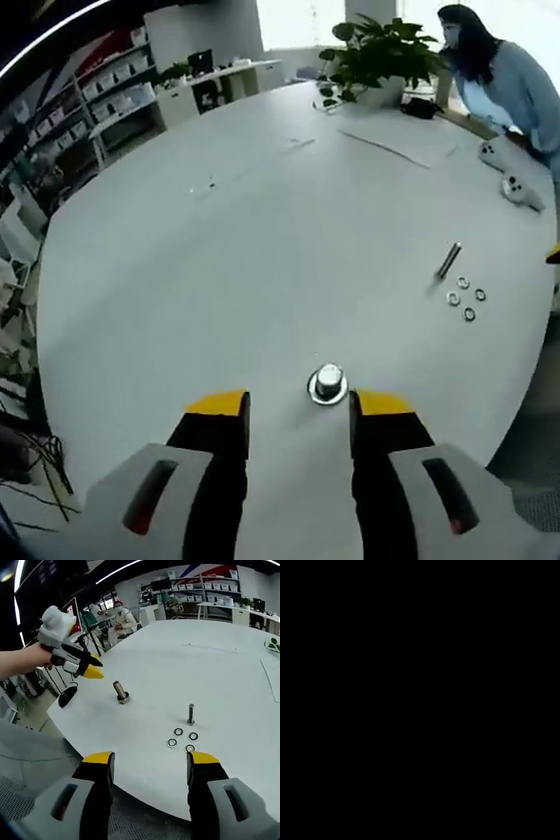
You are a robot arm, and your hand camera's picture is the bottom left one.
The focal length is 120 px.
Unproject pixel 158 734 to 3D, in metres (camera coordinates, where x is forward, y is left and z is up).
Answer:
(0.255, -0.039, -0.074)

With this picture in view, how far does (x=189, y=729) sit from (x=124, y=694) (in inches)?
7.58

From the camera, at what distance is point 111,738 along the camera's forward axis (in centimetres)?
28.2

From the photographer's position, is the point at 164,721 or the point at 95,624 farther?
the point at 95,624

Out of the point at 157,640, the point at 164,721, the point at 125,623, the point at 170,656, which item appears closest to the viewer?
the point at 164,721

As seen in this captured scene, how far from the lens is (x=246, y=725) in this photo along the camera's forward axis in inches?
7.54

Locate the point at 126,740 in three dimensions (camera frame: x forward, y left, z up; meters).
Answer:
(0.268, 0.031, -0.092)

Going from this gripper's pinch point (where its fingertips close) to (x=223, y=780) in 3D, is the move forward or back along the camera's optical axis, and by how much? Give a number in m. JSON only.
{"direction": "back", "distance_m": 0.073}

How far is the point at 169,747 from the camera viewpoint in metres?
0.229

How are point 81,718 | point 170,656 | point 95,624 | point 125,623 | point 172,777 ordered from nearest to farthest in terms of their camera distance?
point 172,777 < point 81,718 < point 170,656 < point 95,624 < point 125,623

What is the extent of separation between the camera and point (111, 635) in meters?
2.311

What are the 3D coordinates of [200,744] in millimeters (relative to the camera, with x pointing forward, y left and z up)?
(210, -119, -87)

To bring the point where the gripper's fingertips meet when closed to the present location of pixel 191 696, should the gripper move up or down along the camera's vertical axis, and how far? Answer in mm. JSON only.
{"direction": "up", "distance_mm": 64}

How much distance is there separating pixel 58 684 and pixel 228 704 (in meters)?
2.249

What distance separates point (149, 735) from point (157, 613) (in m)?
4.165

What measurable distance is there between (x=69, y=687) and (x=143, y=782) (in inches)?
19.66

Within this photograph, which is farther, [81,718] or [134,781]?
[81,718]

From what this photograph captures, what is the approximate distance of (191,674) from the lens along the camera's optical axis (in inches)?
13.95

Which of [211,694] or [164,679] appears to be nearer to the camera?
[211,694]

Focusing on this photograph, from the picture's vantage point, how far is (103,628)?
8.983ft

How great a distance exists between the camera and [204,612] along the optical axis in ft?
10.766

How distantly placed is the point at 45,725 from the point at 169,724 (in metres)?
2.297

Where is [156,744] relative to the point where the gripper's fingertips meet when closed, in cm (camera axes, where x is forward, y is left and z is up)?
(11.4, -1.6, -3.7)

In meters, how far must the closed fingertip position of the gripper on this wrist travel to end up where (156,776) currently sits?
0.111

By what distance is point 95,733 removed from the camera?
0.307 m

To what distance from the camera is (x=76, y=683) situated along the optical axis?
1.809 feet

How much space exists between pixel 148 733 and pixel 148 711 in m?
0.062
